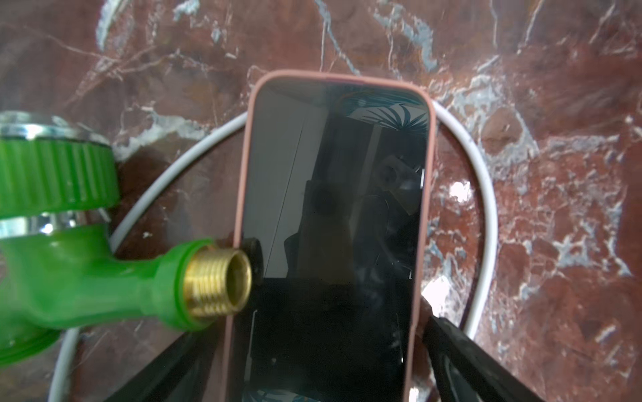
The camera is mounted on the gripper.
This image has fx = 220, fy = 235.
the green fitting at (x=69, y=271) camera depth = 7.7 cm
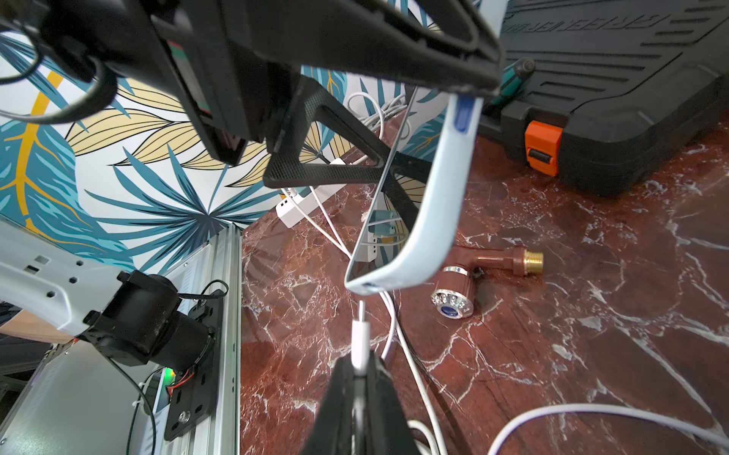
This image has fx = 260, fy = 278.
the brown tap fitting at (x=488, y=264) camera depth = 25.1 cm
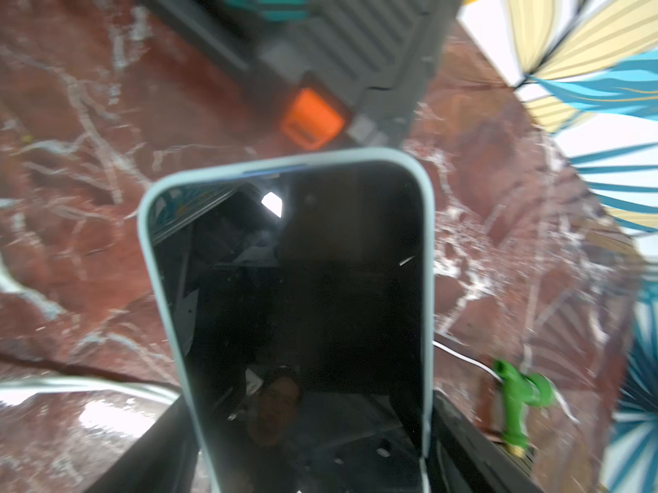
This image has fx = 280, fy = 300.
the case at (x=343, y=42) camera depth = 19.4 cm
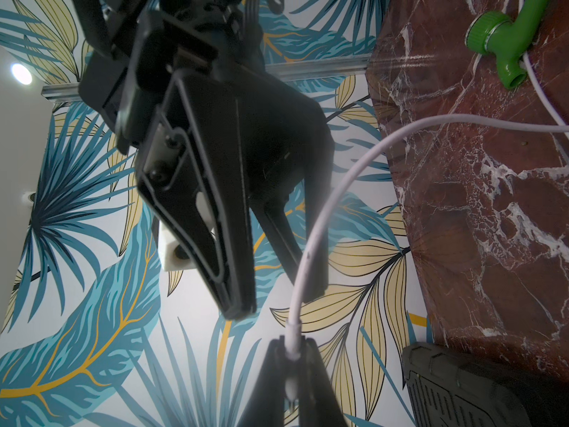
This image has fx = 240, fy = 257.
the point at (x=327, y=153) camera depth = 12.4 cm
